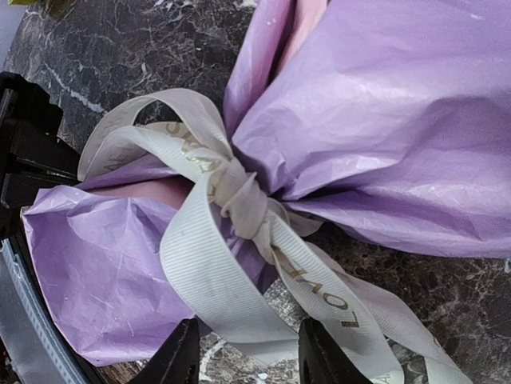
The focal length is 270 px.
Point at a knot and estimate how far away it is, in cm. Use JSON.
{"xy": [242, 200], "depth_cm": 7.9}
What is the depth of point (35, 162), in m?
0.117
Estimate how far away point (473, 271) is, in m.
0.089
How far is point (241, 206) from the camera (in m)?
0.079
